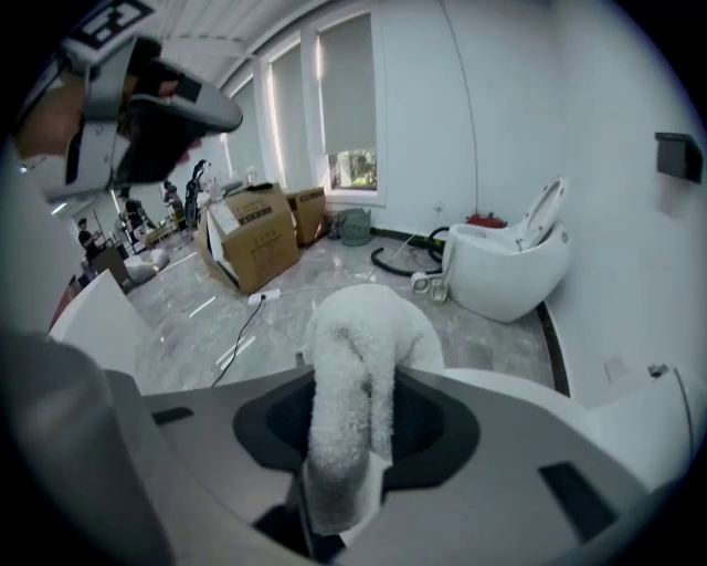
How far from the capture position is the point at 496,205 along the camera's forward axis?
3.394ft

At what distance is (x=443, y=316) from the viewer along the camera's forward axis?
2.874 ft

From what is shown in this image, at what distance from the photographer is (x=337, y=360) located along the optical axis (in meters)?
0.08

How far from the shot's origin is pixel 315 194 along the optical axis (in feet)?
4.95

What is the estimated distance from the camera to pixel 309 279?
1208mm

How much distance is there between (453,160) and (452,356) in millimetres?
1419

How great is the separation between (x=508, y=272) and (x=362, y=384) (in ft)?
2.90

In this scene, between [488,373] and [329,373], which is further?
[488,373]

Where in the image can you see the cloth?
(354, 377)

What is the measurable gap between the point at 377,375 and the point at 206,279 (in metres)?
1.93

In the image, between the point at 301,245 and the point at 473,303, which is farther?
the point at 301,245

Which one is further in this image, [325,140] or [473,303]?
[325,140]

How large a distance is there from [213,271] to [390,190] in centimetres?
176.9

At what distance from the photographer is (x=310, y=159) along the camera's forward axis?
1.62 metres

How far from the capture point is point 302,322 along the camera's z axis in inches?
34.97

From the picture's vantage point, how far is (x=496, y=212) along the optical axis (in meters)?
1.06

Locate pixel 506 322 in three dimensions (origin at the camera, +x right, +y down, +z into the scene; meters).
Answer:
(0.868, 0.222, 0.773)

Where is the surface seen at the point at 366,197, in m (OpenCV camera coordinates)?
(0.081, -0.911, 1.619)
